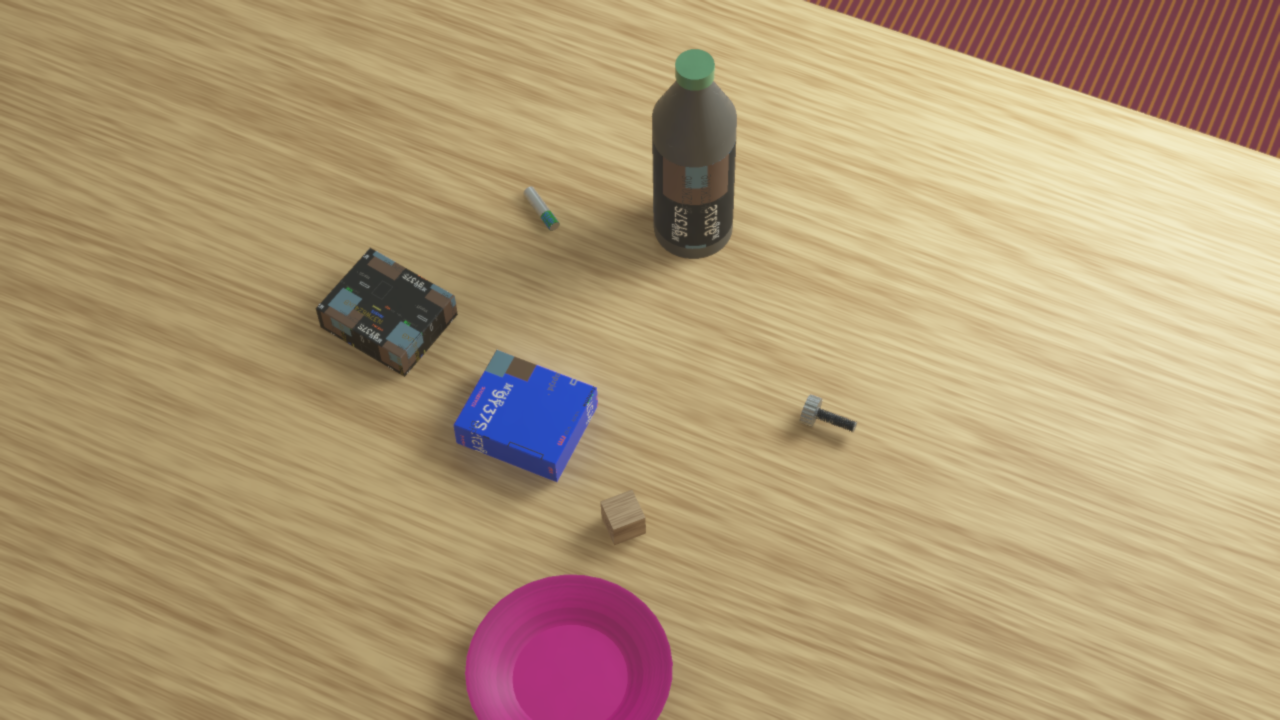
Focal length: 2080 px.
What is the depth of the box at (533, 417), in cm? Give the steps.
Physical size: about 9.3 cm
Opposite edges: (471, 393), (581, 436)
Size in the image = sqrt((581 - 471)^2 + (436 - 393)^2) = 118 px
Distance from the camera = focal length * physical size / size in the image = 2080 * 9.3 / 118 = 163.9 cm
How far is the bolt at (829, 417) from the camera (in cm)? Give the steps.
Physical size: about 4.4 cm
Opposite edges: (803, 407), (855, 428)
Size in the image = sqrt((855 - 803)^2 + (428 - 407)^2) = 56 px
Distance from the camera = focal length * physical size / size in the image = 2080 * 4.4 / 56 = 163.4 cm
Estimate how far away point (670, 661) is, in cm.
151.4
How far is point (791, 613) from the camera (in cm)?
155.6
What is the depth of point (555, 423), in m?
1.61
